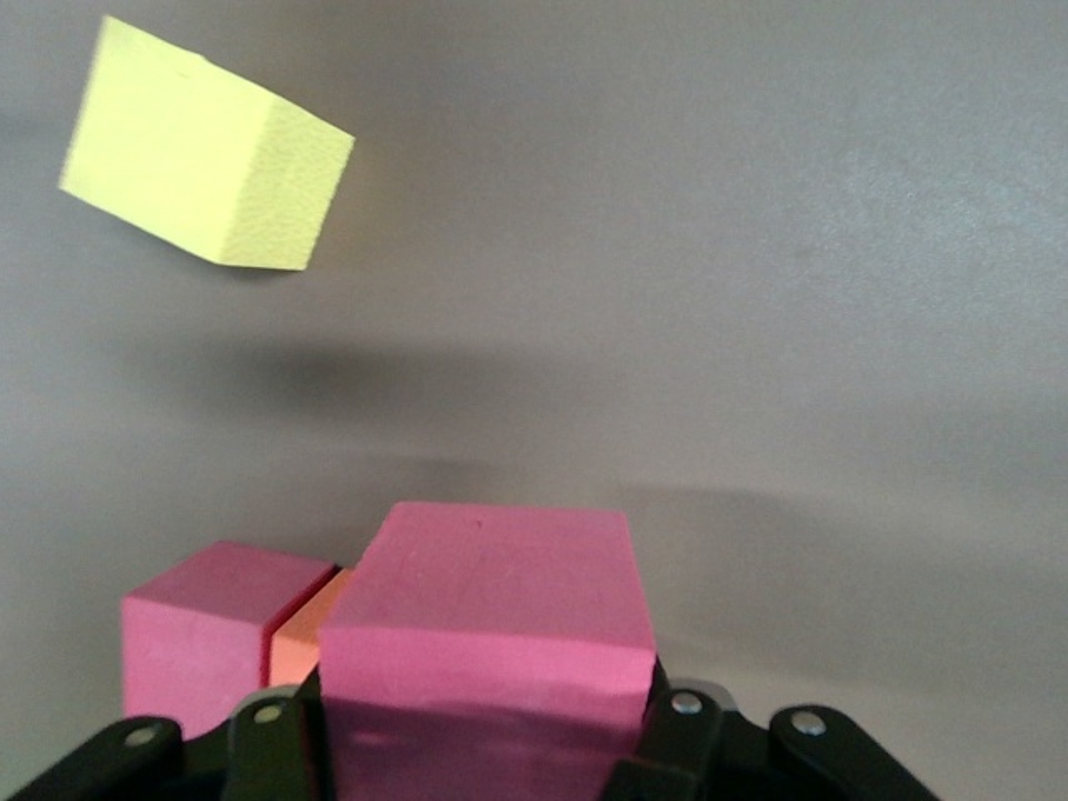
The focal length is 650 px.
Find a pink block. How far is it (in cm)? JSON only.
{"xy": [488, 643], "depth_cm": 10.7}
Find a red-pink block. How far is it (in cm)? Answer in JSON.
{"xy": [202, 621], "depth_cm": 24.1}
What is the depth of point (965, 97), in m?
0.225
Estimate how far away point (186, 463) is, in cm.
30.1
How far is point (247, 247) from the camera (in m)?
0.230
